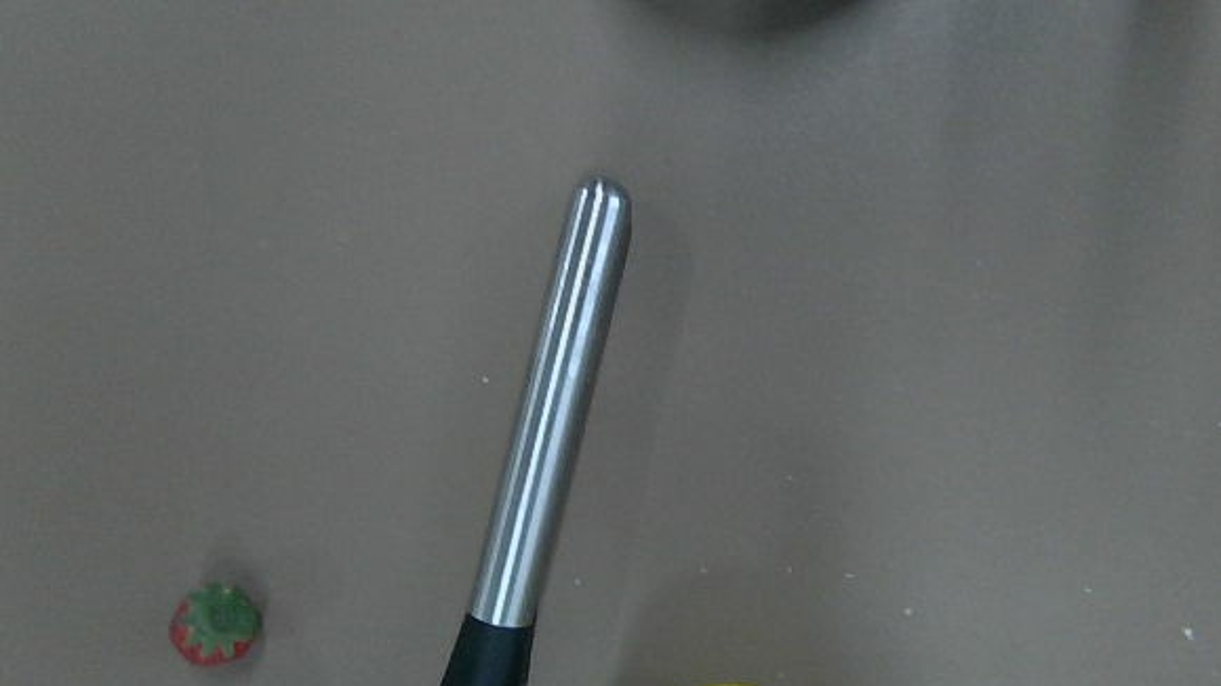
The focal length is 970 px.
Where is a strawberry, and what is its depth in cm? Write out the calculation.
Pixel: (213, 632)
Opposite edges: (187, 594), (241, 657)
Apparent size = √((241 - 187)² + (657 - 594)²) = 83 px
Real size ≈ 3.3 cm
Distance from the camera = focal length × real size / apparent size = 970 × 3.3 / 83 = 38.6 cm
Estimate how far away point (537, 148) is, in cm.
38.9
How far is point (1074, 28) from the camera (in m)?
0.356
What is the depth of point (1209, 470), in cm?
34.5
